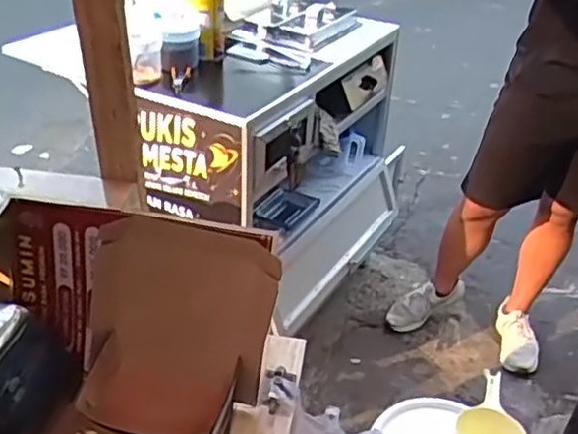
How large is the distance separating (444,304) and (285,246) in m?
0.622

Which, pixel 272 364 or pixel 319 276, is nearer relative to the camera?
pixel 272 364

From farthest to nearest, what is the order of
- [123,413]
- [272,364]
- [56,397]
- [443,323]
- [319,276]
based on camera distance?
[443,323] > [319,276] > [272,364] > [56,397] > [123,413]

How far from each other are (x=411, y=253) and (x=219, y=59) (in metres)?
1.047

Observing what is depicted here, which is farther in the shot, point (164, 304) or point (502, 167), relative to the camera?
point (502, 167)

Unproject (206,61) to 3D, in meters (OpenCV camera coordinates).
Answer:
(-0.203, -0.381, 1.699)

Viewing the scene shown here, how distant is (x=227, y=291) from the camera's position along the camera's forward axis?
63.8cm

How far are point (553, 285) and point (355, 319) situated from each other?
0.654 metres

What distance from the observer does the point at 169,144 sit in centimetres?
147.6

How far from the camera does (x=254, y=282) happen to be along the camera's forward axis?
63.0 centimetres

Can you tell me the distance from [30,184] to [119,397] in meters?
0.268

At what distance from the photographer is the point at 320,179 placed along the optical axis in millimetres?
1951

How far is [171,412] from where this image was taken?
2.073ft

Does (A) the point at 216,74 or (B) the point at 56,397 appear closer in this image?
(B) the point at 56,397

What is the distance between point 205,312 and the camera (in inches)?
25.53

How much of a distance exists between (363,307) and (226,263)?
1528 millimetres

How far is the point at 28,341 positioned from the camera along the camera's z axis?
2.241ft

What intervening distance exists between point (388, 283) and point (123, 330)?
1.632 metres

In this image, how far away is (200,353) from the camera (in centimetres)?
66.0

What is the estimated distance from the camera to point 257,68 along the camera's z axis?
67.44 inches

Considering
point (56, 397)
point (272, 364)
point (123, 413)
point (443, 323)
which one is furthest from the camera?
point (443, 323)

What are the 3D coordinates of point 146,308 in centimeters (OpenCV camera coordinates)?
(-14.0, 9.1, 65.3)

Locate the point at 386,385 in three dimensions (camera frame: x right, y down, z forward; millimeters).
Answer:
(270, 465, 1803)
